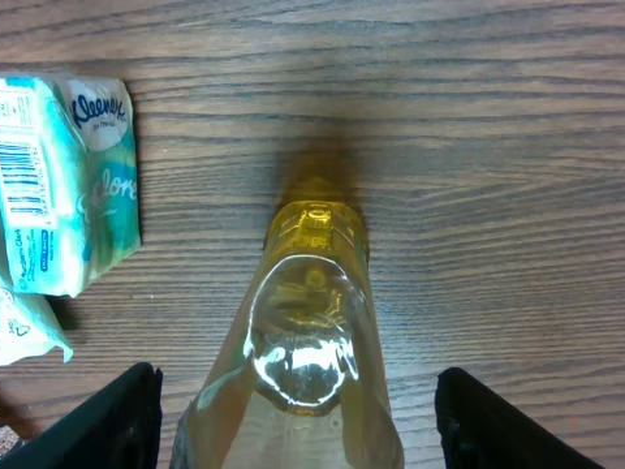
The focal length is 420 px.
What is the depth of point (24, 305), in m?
0.183
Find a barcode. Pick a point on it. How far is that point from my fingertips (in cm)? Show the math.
Where the fingertips would meet: pixel (308, 387), depth ≈ 9.5 cm
Barcode: pixel (20, 163), depth ≈ 13.2 cm
Forward = object depth - fingertip depth = 13.2 - 9.5 = 3.7 cm
Right of the fingertips ≈ -9.1 cm
Down from the fingertips ≈ -5.7 cm
Straight-line distance = √(forward² + right² + down²) = √(3.7² + (-9.1)² + (-5.7)²) = 11.4 cm
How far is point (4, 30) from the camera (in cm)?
16.8
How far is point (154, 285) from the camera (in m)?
0.202
